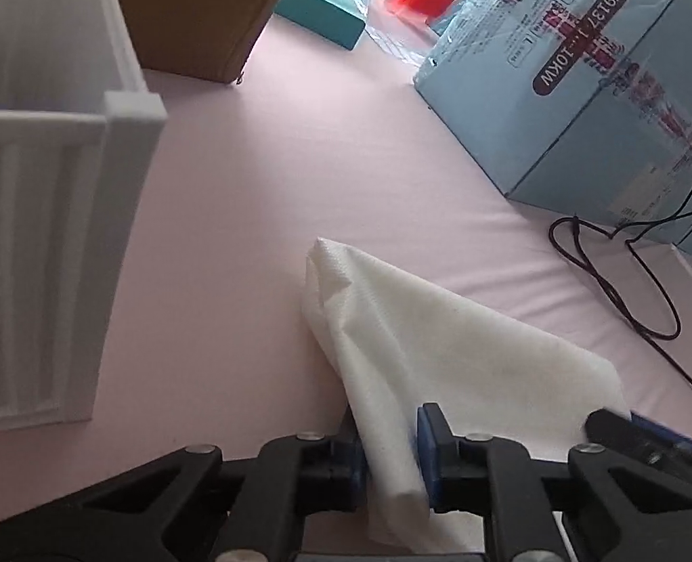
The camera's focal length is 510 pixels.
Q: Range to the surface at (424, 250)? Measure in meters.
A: 0.278 meters
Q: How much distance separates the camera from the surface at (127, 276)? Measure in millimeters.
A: 166 millimeters
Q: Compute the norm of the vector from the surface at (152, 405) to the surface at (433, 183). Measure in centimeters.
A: 26.0 centimeters
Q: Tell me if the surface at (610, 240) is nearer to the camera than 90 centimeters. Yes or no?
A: Yes
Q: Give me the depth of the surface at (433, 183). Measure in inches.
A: 13.6 inches
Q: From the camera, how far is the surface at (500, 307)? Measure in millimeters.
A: 280 millimeters
